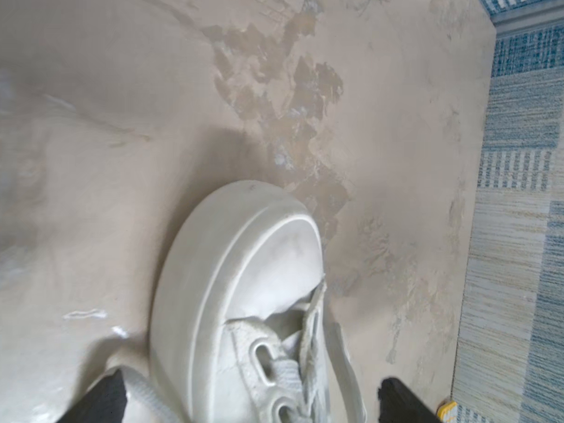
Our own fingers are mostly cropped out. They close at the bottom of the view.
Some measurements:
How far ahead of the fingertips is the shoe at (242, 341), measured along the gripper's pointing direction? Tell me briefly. Estimated 45 mm.
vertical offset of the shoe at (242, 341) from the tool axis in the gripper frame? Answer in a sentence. It's 26 mm down in the gripper's frame.
